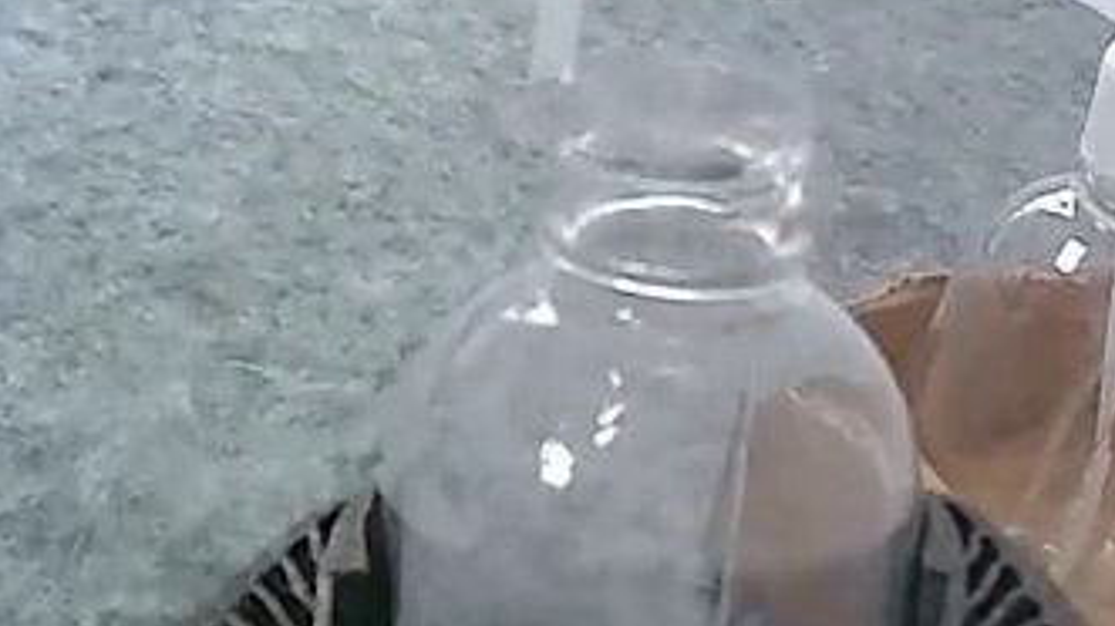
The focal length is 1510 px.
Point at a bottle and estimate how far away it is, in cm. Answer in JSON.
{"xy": [655, 479], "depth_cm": 11.8}
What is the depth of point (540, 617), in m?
0.120
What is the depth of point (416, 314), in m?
0.325
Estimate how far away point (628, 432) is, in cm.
11.8
